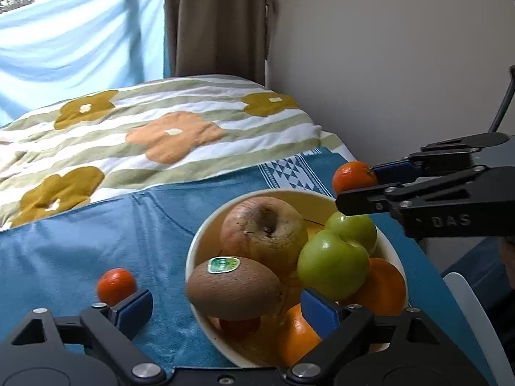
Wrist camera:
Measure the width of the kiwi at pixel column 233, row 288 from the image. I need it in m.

0.042 metres

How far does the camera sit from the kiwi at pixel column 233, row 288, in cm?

16.5 centimetres

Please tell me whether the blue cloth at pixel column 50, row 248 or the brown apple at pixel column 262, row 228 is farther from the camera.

The blue cloth

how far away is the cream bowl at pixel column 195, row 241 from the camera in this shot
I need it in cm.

23.3 centimetres

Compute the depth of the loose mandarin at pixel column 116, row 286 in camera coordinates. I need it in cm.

20.8 centimetres

